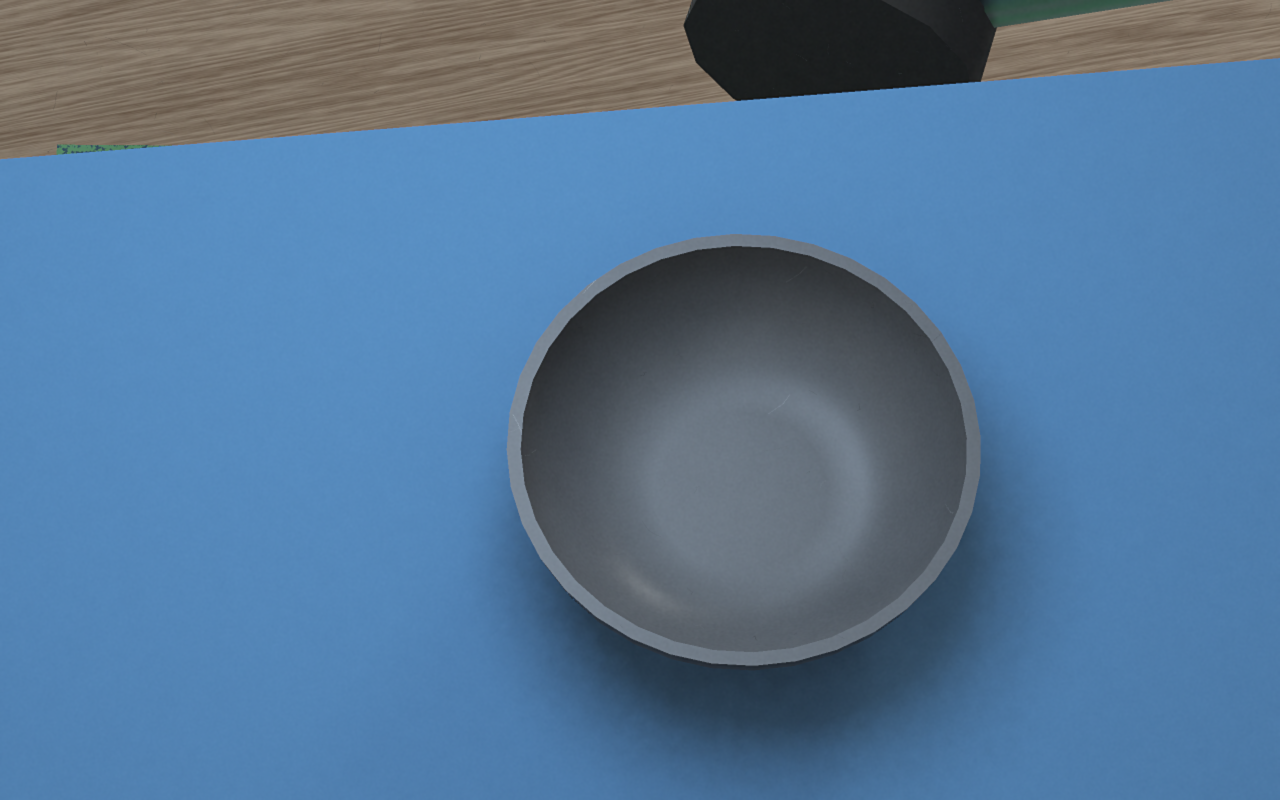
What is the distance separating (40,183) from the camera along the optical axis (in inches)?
31.97

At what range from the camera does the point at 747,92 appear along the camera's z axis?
1.191 metres

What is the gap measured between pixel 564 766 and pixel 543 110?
1.494 meters

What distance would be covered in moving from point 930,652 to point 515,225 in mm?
140

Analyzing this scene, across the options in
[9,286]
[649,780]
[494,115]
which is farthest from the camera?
[494,115]

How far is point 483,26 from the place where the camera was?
2249mm

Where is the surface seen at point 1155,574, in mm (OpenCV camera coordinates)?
(113, 38, 771)

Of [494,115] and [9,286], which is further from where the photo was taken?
[494,115]

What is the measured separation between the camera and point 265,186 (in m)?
0.812

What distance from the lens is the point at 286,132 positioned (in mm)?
2215

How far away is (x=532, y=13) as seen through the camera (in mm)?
2253

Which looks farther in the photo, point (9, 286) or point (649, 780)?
point (9, 286)

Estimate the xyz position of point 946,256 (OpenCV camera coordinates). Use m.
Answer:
(0.070, -0.033, 0.805)

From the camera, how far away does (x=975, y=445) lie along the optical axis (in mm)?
753

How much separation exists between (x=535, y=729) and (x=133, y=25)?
5.100 feet

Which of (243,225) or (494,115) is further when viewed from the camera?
(494,115)

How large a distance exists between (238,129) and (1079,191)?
4.768 feet

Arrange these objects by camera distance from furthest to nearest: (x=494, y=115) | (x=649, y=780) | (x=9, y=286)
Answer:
(x=494, y=115), (x=9, y=286), (x=649, y=780)

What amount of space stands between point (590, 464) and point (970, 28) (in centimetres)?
40.4

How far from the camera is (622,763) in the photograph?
2.468ft

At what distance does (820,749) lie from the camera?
2.473ft

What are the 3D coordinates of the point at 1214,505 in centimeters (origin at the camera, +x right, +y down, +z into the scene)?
(12.7, 2.3, 77.8)

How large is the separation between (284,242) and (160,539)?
0.078m
